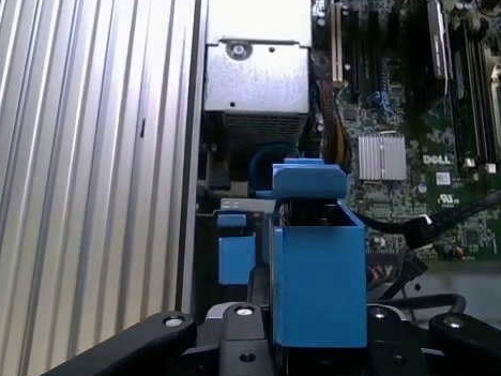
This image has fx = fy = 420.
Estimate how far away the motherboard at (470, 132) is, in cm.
41.8
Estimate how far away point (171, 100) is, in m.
0.431
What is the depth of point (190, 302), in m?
0.221
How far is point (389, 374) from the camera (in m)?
0.086
